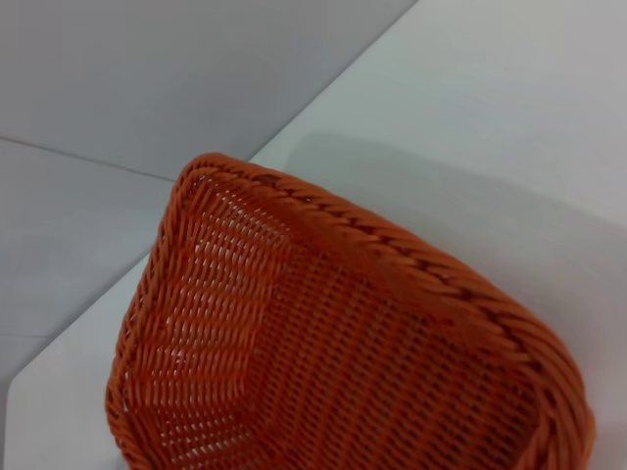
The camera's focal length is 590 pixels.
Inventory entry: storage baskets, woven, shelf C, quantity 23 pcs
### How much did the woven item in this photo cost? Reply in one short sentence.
The photo doesn't show what it cost, so I can't tell.

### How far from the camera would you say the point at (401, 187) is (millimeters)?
roughly 401 mm

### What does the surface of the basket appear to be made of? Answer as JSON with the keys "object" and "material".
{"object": "basket", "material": "woven wicker-like strands, possibly plastic"}

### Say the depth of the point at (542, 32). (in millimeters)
roughly 345 mm

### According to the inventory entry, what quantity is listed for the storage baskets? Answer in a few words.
23 pcs

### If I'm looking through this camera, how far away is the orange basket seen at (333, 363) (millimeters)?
roughly 397 mm

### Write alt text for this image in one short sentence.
An empty reddish-orange woven basket rests on a plain white surface.

